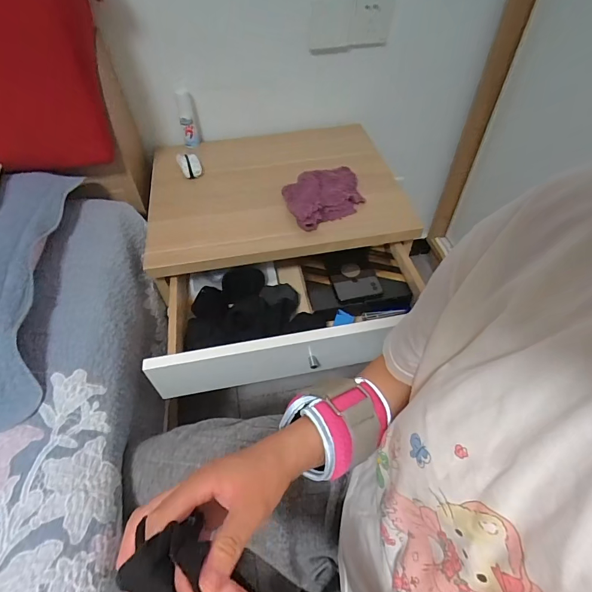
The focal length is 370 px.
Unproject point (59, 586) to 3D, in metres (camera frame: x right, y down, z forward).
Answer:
(-0.224, 0.276, 0.353)

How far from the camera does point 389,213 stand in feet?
2.34

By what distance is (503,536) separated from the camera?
207 millimetres

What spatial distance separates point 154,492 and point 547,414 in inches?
17.72

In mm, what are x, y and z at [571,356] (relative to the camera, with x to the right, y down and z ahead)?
(138, 30, 186)

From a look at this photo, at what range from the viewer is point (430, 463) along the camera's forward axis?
0.797 feet

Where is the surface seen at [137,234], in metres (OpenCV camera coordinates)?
(-0.290, -0.113, 0.678)

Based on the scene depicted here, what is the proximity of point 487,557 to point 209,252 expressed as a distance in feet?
1.80

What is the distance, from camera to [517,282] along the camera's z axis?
223 millimetres

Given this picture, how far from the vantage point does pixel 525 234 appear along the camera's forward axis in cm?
22.0

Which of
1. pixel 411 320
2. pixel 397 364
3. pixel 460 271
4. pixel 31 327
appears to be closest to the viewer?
pixel 460 271

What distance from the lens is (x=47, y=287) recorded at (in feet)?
1.81

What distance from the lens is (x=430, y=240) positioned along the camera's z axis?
127.9cm

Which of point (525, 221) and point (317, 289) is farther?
point (317, 289)

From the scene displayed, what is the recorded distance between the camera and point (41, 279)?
21.86 inches

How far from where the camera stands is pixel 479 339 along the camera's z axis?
0.25 m

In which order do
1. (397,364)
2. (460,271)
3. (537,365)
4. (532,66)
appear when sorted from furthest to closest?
(532,66) > (397,364) > (460,271) > (537,365)

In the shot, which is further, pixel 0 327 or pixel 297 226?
pixel 297 226

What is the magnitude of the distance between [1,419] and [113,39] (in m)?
0.68

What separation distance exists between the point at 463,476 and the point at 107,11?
82.4 cm

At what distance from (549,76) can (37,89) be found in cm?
109.5

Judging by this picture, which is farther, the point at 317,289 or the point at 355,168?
the point at 355,168

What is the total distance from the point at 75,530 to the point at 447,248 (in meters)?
1.21
